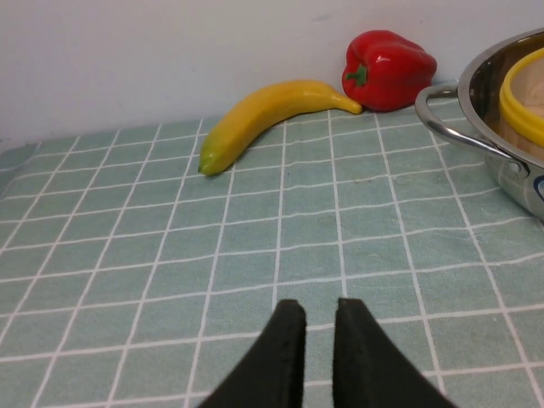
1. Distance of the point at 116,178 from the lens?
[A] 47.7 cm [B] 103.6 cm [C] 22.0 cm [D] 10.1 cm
[A] 47.7 cm
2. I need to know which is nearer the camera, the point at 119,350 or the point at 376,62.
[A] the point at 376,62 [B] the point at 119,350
[B] the point at 119,350
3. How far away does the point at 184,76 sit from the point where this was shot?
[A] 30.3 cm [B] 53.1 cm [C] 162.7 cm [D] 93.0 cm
[B] 53.1 cm
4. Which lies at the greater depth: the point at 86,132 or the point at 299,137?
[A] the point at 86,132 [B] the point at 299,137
[A] the point at 86,132
